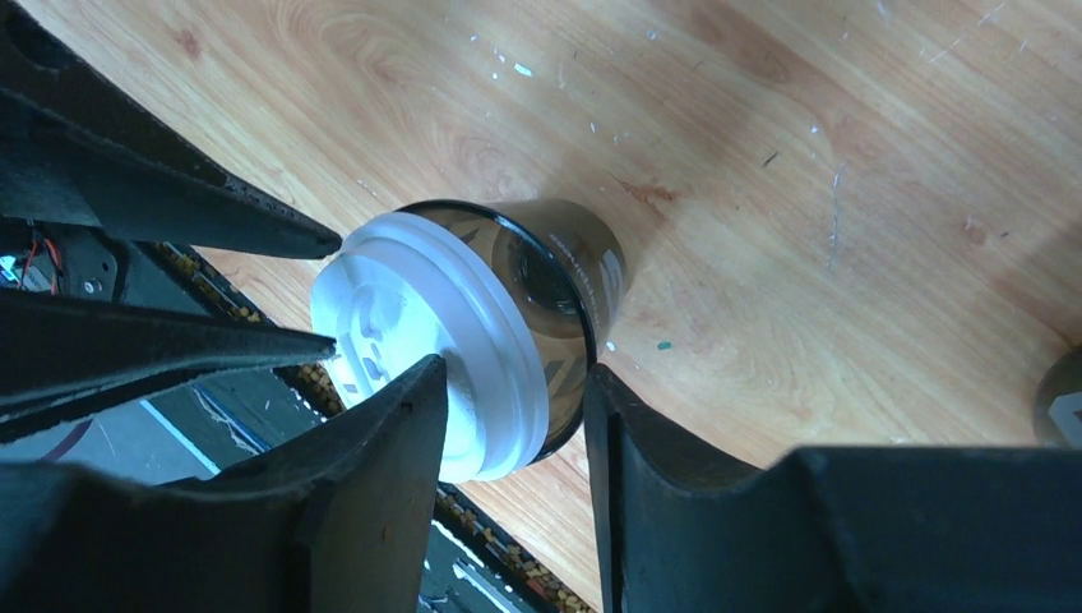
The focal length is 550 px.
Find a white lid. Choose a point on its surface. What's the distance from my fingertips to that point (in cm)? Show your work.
Where the fingertips would meet: at (513, 369), depth ≈ 14.9 cm
White lid: at (411, 300), depth ≈ 14.2 cm
Forward = object depth - fingertip depth = 14.2 - 14.9 = -0.7 cm
Right of the fingertips ≈ -2.6 cm
Down from the fingertips ≈ -1.9 cm
Straight-line distance = √(forward² + right² + down²) = √((-0.7)² + (-2.6)² + (-1.9)²) = 3.3 cm
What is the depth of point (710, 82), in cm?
20.3
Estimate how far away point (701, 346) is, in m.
0.24
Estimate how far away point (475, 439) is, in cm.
14.6
